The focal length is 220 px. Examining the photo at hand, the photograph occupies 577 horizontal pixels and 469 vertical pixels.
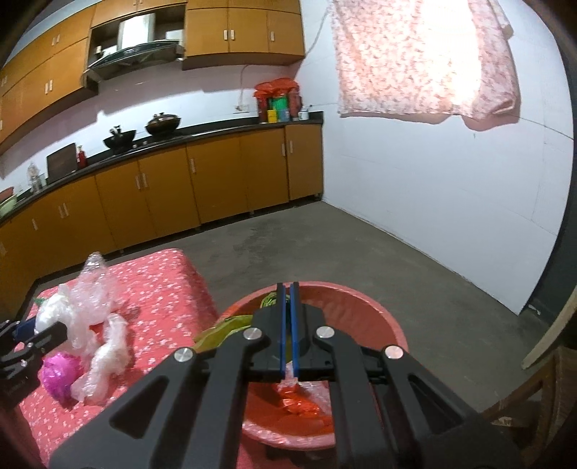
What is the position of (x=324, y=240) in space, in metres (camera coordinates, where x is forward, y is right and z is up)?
(1.495, 0.249, -0.036)

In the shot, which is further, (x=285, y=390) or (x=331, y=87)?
(x=331, y=87)

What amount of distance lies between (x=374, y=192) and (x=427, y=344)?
111.9cm

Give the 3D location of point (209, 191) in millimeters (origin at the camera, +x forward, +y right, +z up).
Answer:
(1609, -597, 337)

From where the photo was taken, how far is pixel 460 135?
2.566 ft

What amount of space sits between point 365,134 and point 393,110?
0.318 metres

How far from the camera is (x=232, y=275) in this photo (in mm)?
1223

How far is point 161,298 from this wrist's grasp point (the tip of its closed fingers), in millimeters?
339

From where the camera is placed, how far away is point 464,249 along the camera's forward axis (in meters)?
0.941

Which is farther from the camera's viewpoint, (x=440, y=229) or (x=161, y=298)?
(x=440, y=229)

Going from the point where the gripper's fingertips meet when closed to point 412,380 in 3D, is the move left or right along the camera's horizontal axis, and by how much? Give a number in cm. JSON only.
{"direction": "right", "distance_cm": 4.1}

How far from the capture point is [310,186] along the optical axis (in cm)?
201.4

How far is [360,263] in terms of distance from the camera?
1.232 meters

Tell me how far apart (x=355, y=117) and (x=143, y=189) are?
164.6cm

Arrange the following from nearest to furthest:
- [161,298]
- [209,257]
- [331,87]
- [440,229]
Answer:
[161,298] < [440,229] < [209,257] < [331,87]

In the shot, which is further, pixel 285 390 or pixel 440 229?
pixel 440 229

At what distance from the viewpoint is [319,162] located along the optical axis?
1944 millimetres

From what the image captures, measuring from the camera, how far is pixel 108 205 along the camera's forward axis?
4.072ft

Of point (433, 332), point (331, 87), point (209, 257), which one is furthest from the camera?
point (331, 87)

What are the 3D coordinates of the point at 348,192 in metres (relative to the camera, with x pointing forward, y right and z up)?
(1.768, 0.510, 0.354)

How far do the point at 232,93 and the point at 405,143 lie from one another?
65.70 inches

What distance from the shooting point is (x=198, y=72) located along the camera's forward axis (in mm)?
1575

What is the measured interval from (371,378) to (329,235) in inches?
59.83

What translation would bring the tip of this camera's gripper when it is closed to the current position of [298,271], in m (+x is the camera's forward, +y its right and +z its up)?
(1.096, 0.060, -0.163)

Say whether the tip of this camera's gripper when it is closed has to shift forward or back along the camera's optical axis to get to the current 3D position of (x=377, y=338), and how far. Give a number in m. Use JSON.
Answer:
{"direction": "forward", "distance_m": 0.176}

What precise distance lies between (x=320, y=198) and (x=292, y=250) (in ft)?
3.050

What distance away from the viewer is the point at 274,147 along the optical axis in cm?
169.9
